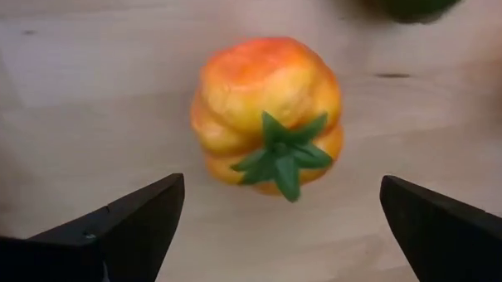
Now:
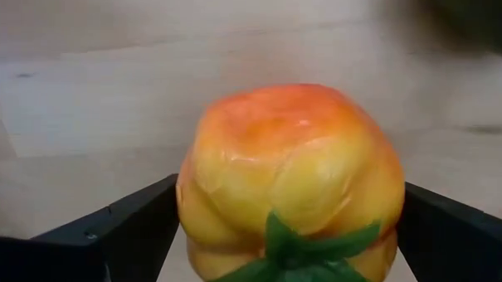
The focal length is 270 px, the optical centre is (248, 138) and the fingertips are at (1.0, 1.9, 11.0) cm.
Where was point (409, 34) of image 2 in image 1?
[338, 5]
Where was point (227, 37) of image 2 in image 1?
[202, 5]
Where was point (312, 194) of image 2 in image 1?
[286, 101]
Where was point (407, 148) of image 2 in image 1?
[342, 89]
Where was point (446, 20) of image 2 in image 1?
out of view
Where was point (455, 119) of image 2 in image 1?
[374, 67]
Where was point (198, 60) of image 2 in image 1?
[179, 23]
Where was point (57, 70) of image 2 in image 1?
[60, 28]
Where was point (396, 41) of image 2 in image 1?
[329, 9]
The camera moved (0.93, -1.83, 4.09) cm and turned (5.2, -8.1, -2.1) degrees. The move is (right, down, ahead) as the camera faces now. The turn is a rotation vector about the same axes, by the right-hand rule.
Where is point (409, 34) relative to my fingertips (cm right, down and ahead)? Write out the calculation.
In image 1: (338, 5)
Lens distortion: small
Without the rotation = (338, 5) rotated by (-5.2, 8.1, 2.1) degrees = (383, 31)
Shift in x = 383 - 409 = -26 px
Pixels from centre = 383 - 248 = 135 px
Depth = (focal length * move right - pixels from centre * move ahead) / shift = (270 * 0.93 - 135 * 4.09) / (-26) = (251.1 - 552.15) / (-26) = -301.05 / (-26) = 11.6 cm
Right of the camera ≈ 7.0 cm
Down from the camera ≈ -4.6 cm
From the fingertips = (right, down, depth) - fingertips = (7.0, -4.6, 11.6) - (1.0, 1.9, 11.0) = (6.0, -6.5, 0.6) cm
Between the fingers? no
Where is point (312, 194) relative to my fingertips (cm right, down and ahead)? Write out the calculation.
In image 1: (286, 101)
Lens distortion: small
Without the rotation = (286, 101) rotated by (-5.2, 8.1, 2.1) degrees = (326, 127)
Shift in y = 127 - 194 = -67 px
Pixels from centre = 127 - 138 = -11 px
Depth = (focal length * move down - pixels from centre * move ahead) / shift = (270 * (-1.83) - (-11) * 4.09) / (-67) = (-494.1 - (-44.99)) / (-67) = -449.11 / (-67) = 6.7 cm
Right of the camera = (x - centre x) * depth / focal length = (312 - 248) * 6.7 / 270 = 1.6 cm
Down from the camera = (y - centre y) * depth / focal length = (194 - 138) * 6.7 / 270 = 1.4 cm
From the fingertips = (right, down, depth) - fingertips = (1.6, 1.4, 6.7) - (1.0, 1.9, 11.0) = (0.6, -0.5, -4.3) cm
Between the fingers? no
